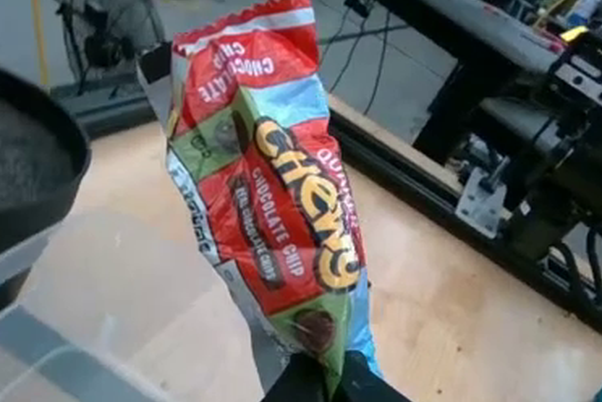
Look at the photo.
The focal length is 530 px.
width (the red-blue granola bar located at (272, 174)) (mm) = 30
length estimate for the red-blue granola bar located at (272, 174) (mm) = 63
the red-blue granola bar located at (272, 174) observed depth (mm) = 91
